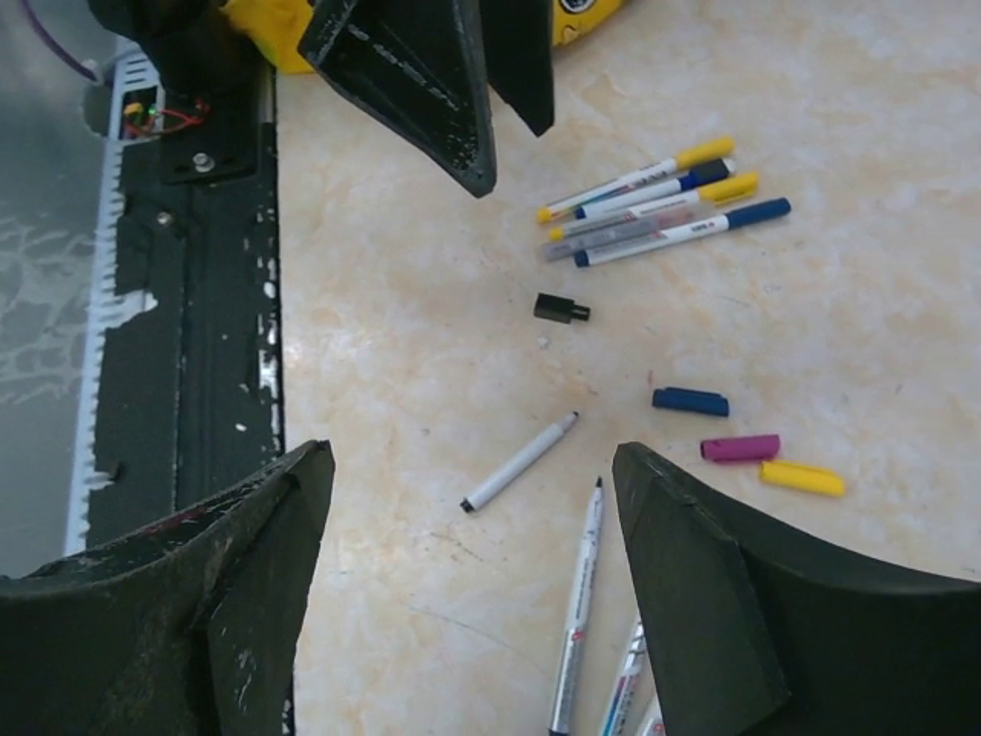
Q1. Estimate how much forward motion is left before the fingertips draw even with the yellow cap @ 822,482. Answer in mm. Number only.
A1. 79

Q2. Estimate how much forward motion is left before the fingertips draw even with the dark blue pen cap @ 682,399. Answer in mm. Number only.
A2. 127

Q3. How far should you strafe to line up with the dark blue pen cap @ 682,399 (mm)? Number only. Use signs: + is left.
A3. -113

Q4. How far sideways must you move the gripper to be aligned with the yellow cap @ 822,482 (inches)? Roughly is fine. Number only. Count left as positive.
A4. -7

